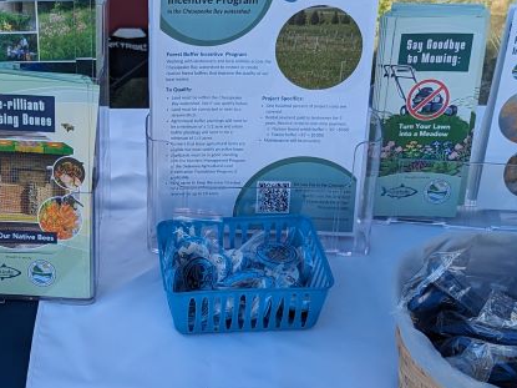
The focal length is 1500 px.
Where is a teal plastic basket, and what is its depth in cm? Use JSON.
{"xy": [247, 300], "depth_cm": 132.2}
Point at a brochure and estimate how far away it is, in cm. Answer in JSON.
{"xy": [264, 89], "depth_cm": 139.5}
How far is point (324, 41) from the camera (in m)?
1.369
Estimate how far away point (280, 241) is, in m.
1.405
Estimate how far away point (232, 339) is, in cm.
133.1
